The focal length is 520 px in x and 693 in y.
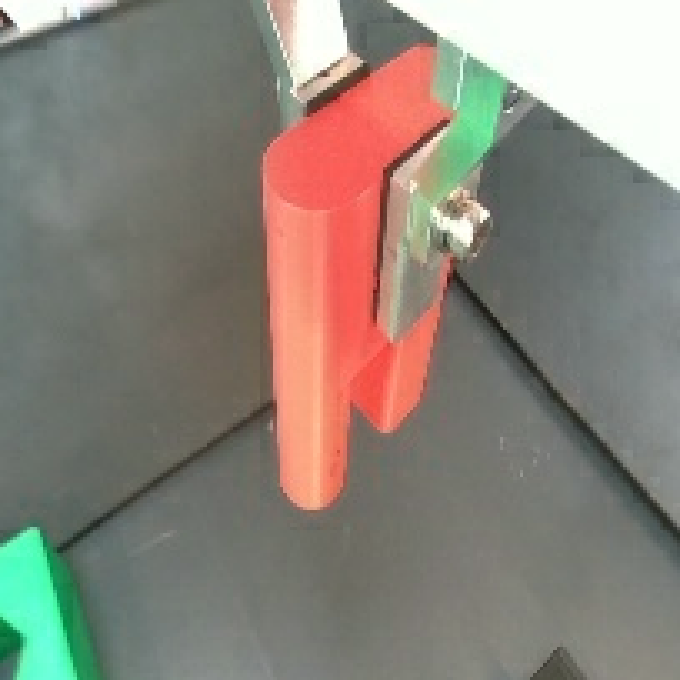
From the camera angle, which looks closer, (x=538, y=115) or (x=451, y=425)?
(x=451, y=425)

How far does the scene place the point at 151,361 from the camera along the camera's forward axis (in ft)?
1.10

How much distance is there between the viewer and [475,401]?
0.39 meters

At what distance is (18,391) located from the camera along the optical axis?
0.30 m

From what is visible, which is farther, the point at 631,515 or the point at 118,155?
the point at 631,515

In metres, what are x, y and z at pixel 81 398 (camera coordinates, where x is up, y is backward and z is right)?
(-0.027, -0.317, -0.160)

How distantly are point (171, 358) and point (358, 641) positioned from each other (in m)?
0.18

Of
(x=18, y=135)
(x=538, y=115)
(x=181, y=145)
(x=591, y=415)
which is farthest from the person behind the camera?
(x=538, y=115)

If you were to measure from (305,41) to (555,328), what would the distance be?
1.014 ft

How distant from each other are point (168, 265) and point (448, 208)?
25.6 centimetres

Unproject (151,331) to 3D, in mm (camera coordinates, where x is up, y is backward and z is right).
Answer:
(4, -334, -121)

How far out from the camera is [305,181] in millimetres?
123

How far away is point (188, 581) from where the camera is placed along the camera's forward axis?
316 mm

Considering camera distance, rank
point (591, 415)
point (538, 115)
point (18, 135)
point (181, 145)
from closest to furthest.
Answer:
point (18, 135) → point (181, 145) → point (591, 415) → point (538, 115)

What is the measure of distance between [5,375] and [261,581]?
17.7cm

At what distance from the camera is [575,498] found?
352mm

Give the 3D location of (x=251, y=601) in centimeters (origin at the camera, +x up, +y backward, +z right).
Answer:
(-12.0, -31.1, -5.4)

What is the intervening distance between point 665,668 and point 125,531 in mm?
336

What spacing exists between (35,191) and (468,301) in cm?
31.7

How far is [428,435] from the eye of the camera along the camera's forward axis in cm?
37.3

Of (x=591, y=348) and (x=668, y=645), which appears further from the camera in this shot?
(x=591, y=348)

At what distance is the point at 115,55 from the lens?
1.038ft

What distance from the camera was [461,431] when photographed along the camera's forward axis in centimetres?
37.5
